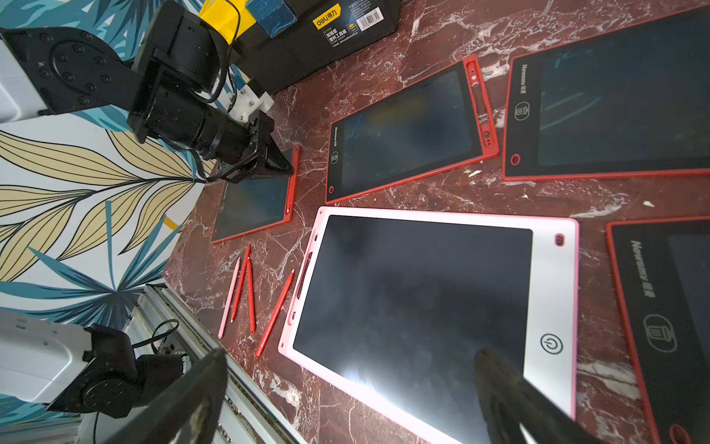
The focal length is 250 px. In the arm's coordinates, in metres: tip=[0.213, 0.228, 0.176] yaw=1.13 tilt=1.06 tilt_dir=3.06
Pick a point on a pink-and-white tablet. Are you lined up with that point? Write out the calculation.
Pink-and-white tablet: at (553, 291)
Where the gripper would land if lowered straight down: (448, 362)
Offset right in the image ≈ 0.087 m
Offset up in the image ≈ 0.045 m
Image right, in the arm's axes = (cos(yaw), sin(yaw)) = (cos(1.13), sin(1.13)) = (0.427, 0.904)
Image up, in the arm's axes = (-sin(yaw), cos(yaw)) = (-0.904, 0.427)
Move = offset right * image right + offset up * image up = 0.087 * (0.427, 0.904) + 0.045 * (-0.904, 0.427) = (-0.004, 0.098) m
Target = tip + move = (0.213, 0.228) + (-0.004, 0.098) = (0.209, 0.326) m
Distance to move = sqrt((-0.004)^2 + 0.098^2) = 0.098 m
Lined up (within 0.02 m)? 0.098 >= 0.02, so no
